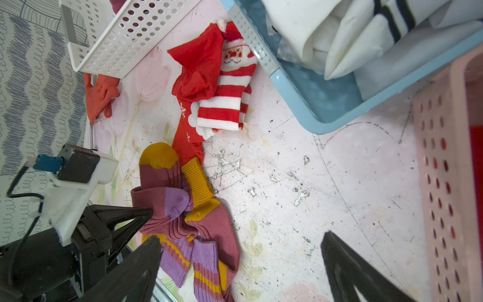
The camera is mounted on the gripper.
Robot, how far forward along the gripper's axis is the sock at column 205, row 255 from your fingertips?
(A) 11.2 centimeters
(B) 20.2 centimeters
A
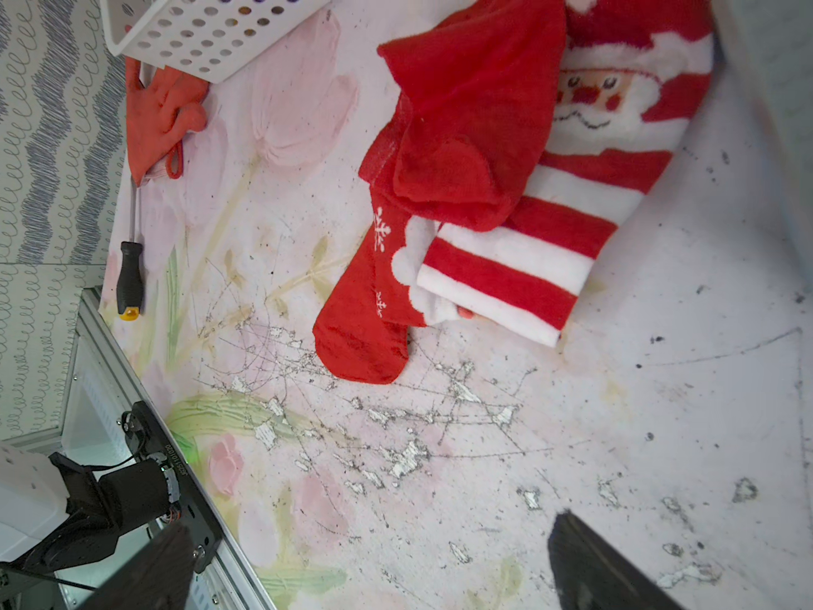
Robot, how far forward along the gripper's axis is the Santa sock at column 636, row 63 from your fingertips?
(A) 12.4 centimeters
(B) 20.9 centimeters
A
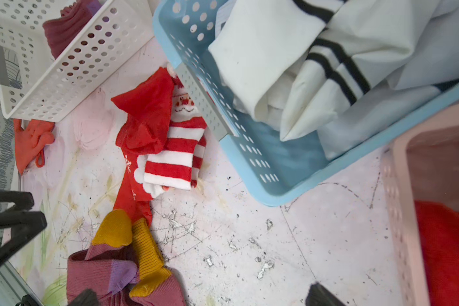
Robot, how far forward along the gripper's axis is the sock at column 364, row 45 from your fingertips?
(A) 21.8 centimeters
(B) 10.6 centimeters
B
